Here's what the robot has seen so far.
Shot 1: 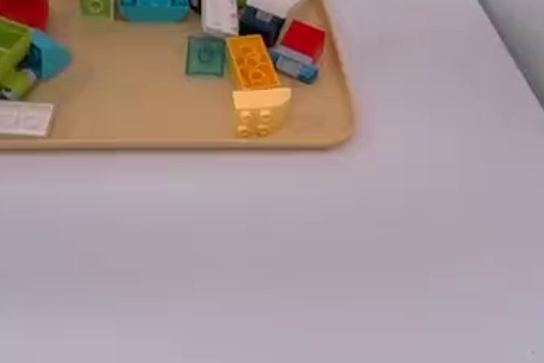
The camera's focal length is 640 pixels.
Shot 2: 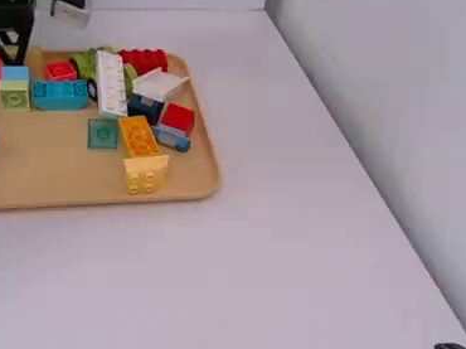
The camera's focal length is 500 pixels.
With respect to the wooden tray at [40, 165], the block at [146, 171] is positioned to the right in the frame.
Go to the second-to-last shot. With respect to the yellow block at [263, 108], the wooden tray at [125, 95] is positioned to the left in the frame.
